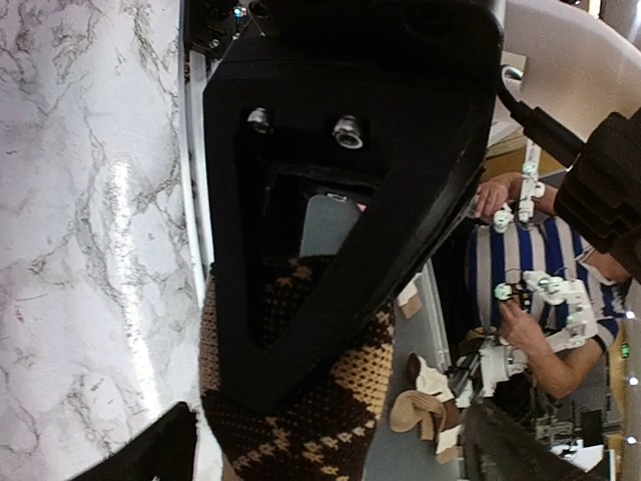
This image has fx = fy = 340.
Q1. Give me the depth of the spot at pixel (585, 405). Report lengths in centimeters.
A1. 238.3 cm.

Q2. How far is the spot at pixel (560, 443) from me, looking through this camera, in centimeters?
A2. Maybe 232.6 cm.

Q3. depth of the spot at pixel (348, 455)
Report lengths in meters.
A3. Somewhere near 0.059 m.

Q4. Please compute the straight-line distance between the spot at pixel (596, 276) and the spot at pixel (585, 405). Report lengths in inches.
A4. Approximately 108.3 in.

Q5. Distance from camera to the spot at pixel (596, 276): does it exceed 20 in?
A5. yes

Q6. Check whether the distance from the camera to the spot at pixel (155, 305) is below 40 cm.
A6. yes

